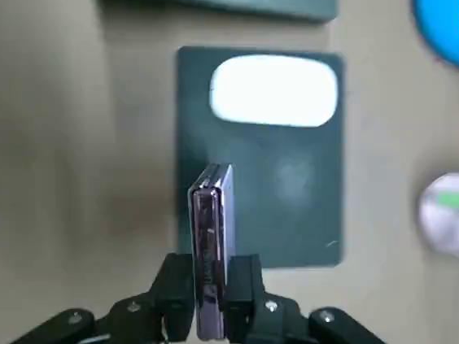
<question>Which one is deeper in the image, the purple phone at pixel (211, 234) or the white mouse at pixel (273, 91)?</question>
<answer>The white mouse, by depth.</answer>
